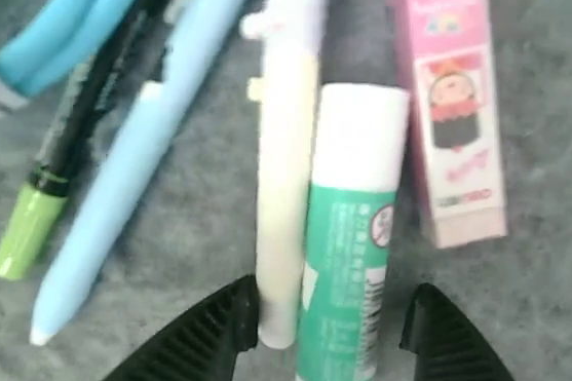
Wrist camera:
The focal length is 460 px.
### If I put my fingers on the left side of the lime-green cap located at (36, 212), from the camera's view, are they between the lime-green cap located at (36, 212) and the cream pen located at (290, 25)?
no

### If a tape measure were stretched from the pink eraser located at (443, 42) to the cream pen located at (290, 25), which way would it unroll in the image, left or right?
left

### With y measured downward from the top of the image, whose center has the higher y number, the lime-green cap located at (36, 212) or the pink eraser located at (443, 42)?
the lime-green cap

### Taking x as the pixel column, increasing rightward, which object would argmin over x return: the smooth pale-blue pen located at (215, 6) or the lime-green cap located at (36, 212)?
the lime-green cap

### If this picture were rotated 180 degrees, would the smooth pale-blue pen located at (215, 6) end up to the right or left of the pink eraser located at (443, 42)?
right

